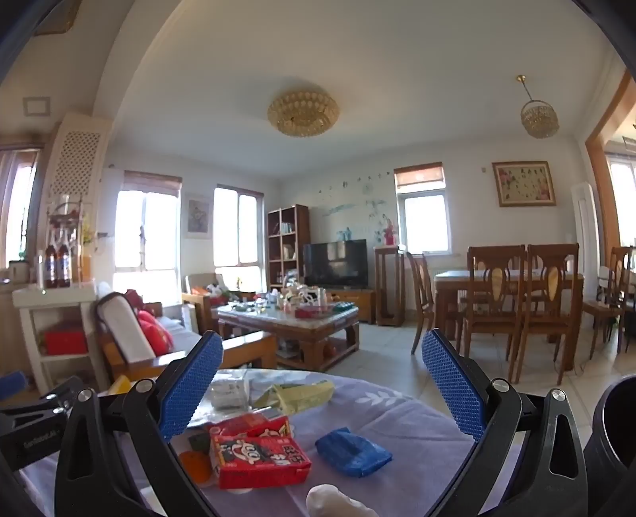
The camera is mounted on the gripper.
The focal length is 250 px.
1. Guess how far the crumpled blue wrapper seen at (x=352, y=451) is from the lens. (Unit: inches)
~8.1 in
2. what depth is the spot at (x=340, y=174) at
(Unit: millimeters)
~4208 mm
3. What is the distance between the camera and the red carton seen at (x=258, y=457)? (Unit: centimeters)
~16.6 cm
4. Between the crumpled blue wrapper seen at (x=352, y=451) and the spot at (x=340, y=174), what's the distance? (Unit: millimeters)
~4432 mm
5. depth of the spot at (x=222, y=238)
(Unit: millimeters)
~3994 mm
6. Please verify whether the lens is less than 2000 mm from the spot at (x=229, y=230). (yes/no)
no
